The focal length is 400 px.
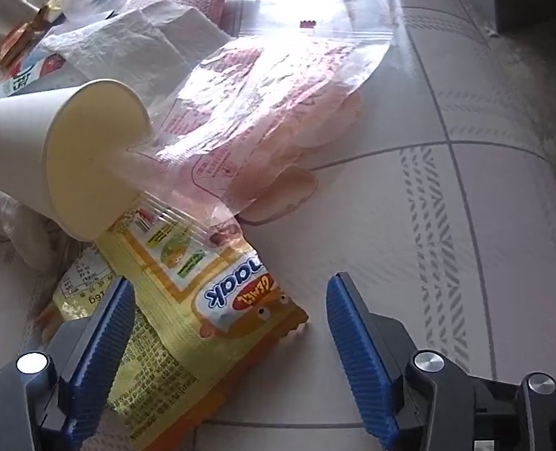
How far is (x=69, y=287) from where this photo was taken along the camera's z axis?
154 mm

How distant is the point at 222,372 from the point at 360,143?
0.329ft

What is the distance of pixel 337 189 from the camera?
0.151 meters

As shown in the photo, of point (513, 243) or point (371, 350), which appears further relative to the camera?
point (513, 243)

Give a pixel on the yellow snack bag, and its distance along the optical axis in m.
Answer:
[214,337], 0.124 m

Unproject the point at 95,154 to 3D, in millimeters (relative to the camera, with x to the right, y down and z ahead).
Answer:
(-74, -28, 149)

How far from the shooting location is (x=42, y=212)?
0.146 m

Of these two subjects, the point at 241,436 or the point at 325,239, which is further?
the point at 325,239

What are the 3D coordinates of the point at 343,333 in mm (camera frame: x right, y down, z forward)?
(18, 29, 104)

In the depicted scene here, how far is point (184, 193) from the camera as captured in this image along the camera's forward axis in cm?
15.0

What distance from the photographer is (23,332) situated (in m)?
0.187

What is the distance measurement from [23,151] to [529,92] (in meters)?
0.811

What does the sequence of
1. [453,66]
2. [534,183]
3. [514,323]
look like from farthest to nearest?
[453,66]
[534,183]
[514,323]

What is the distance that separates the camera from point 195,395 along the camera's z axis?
0.121 metres

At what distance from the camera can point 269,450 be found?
0.385ft

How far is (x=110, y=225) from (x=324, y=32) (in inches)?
5.84

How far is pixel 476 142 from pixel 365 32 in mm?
86

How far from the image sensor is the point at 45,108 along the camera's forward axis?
0.134 meters
